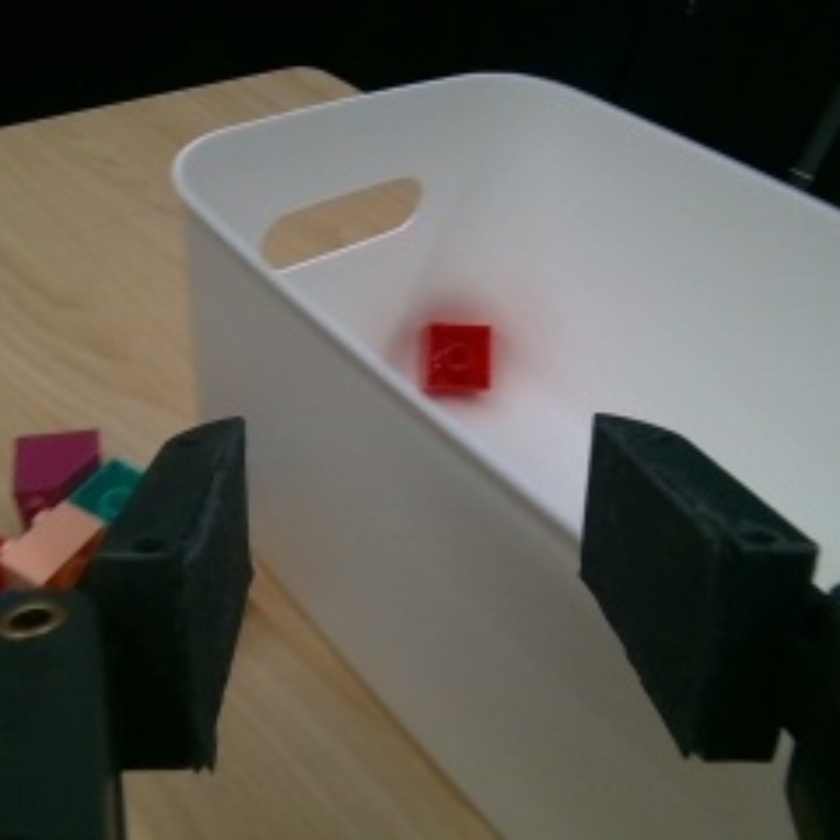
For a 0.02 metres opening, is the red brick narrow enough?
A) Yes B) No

B)

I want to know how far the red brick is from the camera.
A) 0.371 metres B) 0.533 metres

A)

